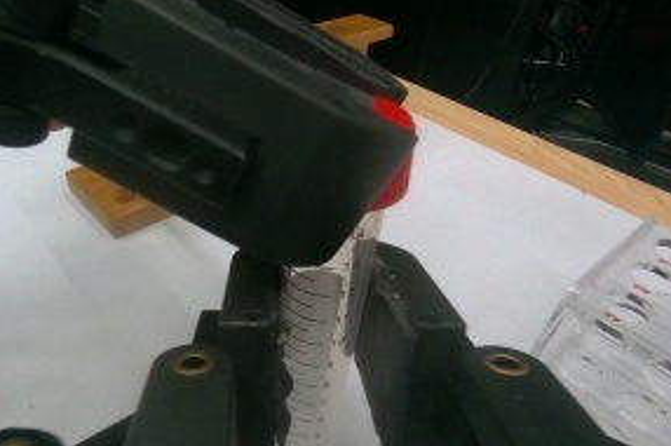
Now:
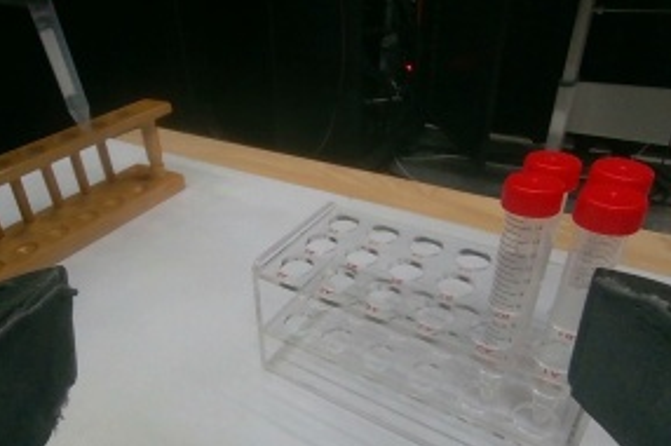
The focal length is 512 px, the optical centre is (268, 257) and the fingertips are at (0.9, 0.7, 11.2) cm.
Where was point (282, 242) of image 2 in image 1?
[604, 266]
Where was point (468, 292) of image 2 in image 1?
out of view
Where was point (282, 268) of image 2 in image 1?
[611, 307]
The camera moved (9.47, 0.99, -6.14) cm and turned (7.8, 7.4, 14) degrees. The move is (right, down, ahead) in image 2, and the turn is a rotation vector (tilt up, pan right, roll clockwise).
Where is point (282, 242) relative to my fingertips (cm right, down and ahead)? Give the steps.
Match in image 1: (604, 266)
Lens distortion: small
With the camera's turn undone = (604, 266) rotated by (-7.8, -7.4, -14) degrees = (518, 264)
Shift in x = 518 - 282 = 236 px
Pixels from centre = 518 - 268 = 250 px
Depth = (focal length * move right - pixels from centre * move ahead) / shift = (512 * 9.47 - 250 * (-6.14)) / 236 = (4848.64 - (-1535)) / 236 = 6383.64 / 236 = 27.0 cm
Right of the camera = (x - centre x) * depth / focal length = (282 - 268) * 27.0 / 512 = 0.7 cm
Down from the camera = (y - centre y) * depth / focal length = (242 - 257) * 27.0 / 512 = -0.8 cm
Offset = (right, down, depth) - fingertips = (0.7, -0.8, 27.0) - (0.9, 0.7, 11.2) = (-0.2, -1.5, 15.8) cm
Between the fingers? no
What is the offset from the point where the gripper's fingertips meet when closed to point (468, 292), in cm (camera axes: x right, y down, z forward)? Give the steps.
Match in image 1: out of view, so can't triangulate
Depth by eye: about 23.2 cm
Right of the camera = (x - centre x) * depth / focal length = (468 - 268) * 23.2 / 512 = 9.1 cm
Down from the camera = (y - centre y) * depth / focal length = (292 - 257) * 23.2 / 512 = 1.6 cm
Offset = (right, down, depth) - fingertips = (9.1, 1.6, 23.2) - (0.9, 0.7, 11.2) = (8.2, 0.9, 12.0) cm
Between the fingers? no
